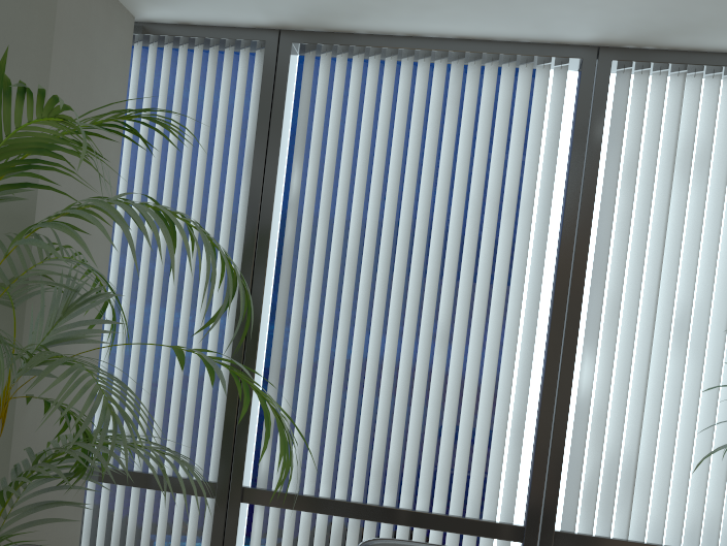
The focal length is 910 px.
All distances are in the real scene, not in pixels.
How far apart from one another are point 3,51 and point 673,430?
3413 mm

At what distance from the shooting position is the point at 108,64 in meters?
4.39

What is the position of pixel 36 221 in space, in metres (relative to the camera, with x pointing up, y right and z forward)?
(0.22, -1.36, 3.79)

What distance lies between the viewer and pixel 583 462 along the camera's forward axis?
4.30 m

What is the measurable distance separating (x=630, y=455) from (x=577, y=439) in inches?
9.9

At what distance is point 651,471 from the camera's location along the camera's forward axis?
4257 millimetres

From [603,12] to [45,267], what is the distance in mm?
2603

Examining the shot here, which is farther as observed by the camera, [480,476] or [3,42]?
[480,476]

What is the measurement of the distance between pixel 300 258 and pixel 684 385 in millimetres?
1948

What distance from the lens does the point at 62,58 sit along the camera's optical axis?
3.93 metres

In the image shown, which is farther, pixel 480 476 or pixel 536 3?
pixel 480 476

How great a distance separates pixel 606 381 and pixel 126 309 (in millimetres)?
2427

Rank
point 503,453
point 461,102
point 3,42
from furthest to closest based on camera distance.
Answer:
point 461,102 > point 503,453 > point 3,42

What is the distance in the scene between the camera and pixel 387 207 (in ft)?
15.0

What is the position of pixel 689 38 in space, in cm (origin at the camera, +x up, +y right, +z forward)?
(101, 143, 423)

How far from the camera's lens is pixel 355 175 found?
15.3ft

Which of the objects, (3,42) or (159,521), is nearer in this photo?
(3,42)

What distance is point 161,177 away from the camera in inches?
188

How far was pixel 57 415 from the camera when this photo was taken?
4.08m

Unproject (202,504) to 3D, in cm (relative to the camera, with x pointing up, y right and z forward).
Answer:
(-119, -83, 457)

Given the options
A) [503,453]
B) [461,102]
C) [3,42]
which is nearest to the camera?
[3,42]

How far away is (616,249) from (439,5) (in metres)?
1.39

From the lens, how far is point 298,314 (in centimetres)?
456
